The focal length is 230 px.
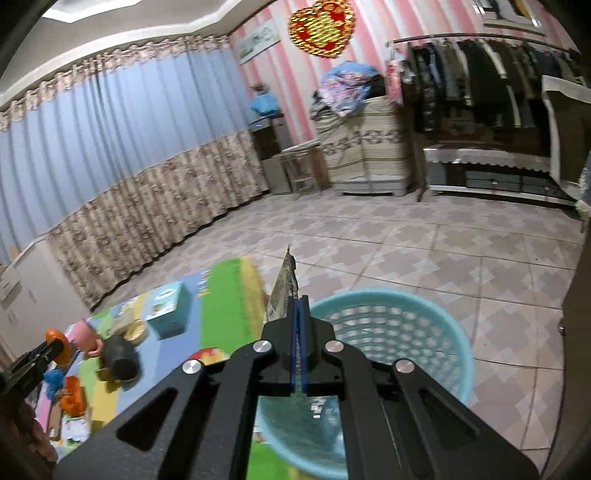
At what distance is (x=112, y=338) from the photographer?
28.9cm

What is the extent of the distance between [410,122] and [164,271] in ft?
8.651

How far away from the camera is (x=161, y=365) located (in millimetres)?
292

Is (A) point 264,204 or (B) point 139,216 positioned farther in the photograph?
(A) point 264,204

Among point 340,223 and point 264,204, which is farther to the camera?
point 264,204

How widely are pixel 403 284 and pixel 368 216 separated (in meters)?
0.807

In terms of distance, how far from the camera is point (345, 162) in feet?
6.491

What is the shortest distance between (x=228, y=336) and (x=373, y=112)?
186.6 centimetres

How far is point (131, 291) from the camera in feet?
5.734

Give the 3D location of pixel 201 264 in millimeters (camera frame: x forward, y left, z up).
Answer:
(1792, 795, -185)

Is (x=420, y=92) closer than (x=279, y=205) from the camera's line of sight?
Yes

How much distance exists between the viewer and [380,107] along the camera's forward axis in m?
1.498

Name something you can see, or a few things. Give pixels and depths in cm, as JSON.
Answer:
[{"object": "dark cylinder", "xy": [120, 358], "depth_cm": 25.3}, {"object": "tiled floor", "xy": [424, 251], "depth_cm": 111.0}]

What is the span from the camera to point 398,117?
60.59 inches

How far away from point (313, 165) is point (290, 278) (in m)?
2.635

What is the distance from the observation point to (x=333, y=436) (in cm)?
30.1

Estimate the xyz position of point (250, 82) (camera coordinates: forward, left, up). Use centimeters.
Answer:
(260.2, 64.3, 227.8)

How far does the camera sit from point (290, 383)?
0.064 m
